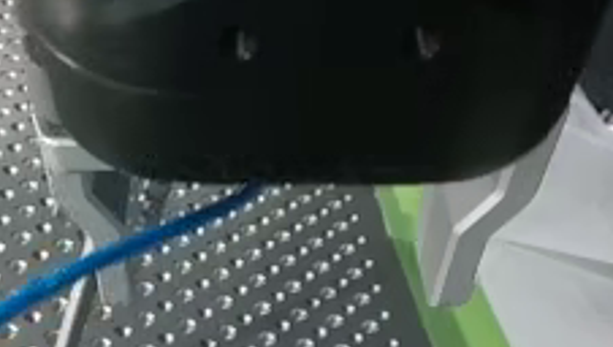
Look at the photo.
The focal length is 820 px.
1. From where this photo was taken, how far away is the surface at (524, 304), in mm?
496
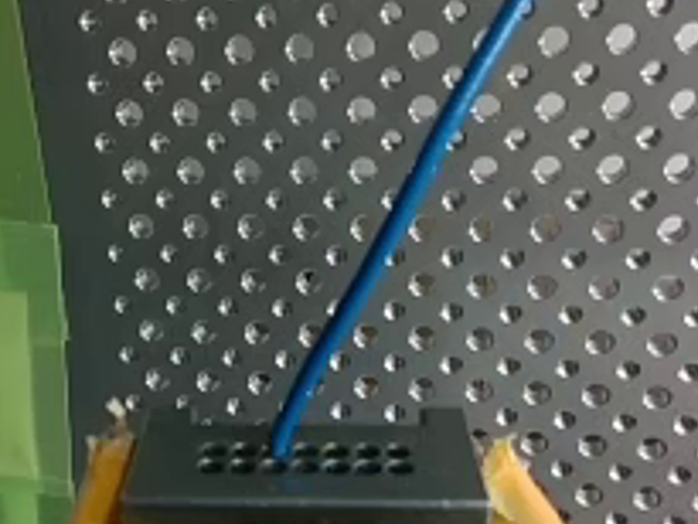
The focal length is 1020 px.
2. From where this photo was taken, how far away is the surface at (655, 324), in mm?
352
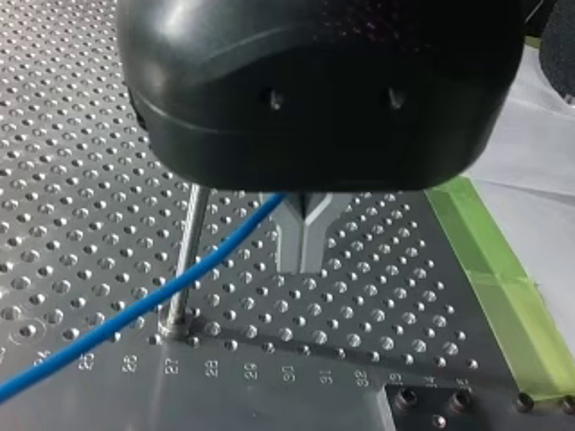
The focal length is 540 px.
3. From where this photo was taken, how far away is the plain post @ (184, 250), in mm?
245
